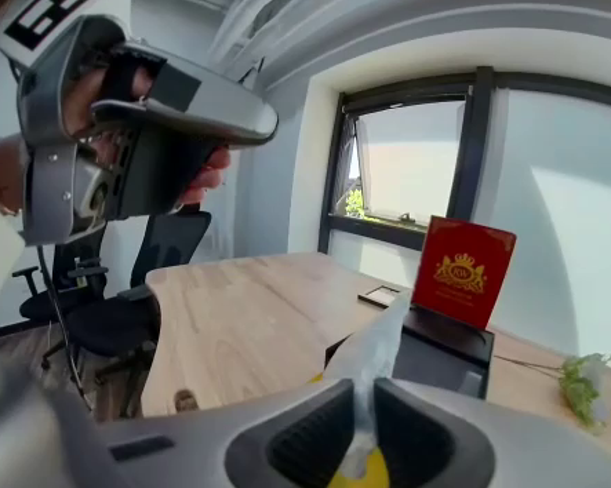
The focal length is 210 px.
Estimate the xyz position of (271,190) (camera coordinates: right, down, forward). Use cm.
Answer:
(-25.5, -38.5, 155.4)

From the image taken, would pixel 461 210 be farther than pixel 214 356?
Yes

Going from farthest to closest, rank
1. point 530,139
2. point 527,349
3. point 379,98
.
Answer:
point 379,98 → point 530,139 → point 527,349

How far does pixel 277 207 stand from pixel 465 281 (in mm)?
1292

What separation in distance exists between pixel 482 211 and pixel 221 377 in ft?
3.62

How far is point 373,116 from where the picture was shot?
1.33 meters

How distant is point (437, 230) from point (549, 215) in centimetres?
74.2

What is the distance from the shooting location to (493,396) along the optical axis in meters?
0.19

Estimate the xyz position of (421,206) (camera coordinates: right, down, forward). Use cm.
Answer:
(68.7, -25.2, 113.8)

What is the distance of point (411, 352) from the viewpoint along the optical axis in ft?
0.85

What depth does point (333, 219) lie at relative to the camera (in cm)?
146.7

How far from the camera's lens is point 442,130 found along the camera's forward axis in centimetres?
96.2

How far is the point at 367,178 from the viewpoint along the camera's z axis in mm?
1480

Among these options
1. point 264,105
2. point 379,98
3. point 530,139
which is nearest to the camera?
point 264,105

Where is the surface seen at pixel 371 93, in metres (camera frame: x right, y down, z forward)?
(0.368, -0.992, 1.181)

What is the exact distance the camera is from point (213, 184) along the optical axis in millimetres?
146

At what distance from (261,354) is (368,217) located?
1.35 meters

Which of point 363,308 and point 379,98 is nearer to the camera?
point 363,308

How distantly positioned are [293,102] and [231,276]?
4.091ft

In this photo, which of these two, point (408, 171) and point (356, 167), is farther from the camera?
point (356, 167)

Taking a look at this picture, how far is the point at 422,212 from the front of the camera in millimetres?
1136

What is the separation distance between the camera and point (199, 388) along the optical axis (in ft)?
0.86

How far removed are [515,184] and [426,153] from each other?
55.0 cm
